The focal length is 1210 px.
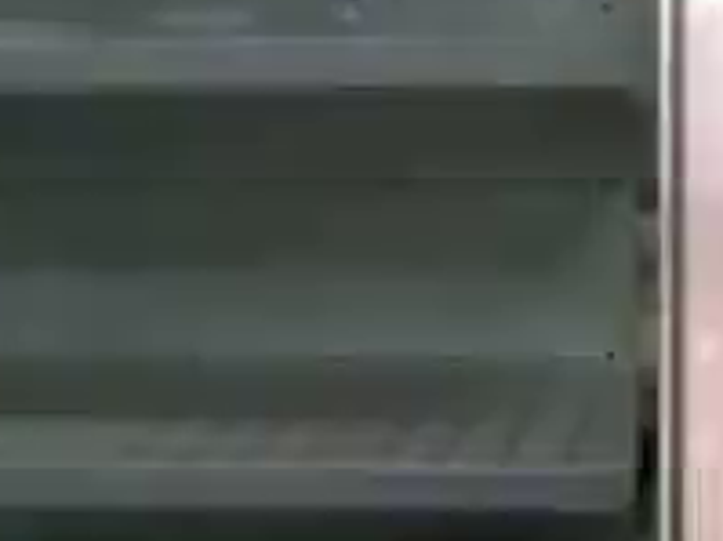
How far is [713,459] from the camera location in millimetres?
1402

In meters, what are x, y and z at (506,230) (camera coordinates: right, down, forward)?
(0.167, -0.046, 1.388)

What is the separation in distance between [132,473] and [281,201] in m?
0.416

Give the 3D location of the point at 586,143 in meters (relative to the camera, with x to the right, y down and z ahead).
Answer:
(0.252, -0.144, 1.352)

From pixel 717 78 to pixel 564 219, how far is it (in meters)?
0.251

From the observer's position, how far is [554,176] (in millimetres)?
1366

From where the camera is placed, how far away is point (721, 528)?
1.411m

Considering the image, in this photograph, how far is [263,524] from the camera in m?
1.496

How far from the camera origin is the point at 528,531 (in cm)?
140.4

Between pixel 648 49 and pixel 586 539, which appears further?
pixel 586 539

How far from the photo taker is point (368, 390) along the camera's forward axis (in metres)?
1.330

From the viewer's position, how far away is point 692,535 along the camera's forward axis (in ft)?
4.668

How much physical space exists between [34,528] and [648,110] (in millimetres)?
1010

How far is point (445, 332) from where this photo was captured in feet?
4.673

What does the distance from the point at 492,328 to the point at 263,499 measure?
400mm

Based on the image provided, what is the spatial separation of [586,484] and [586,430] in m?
0.115

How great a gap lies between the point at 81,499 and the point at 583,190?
0.605 meters

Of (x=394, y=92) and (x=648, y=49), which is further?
(x=394, y=92)

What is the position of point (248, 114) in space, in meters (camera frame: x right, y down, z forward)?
(-0.117, -0.175, 1.457)

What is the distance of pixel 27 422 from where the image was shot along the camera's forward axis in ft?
4.315
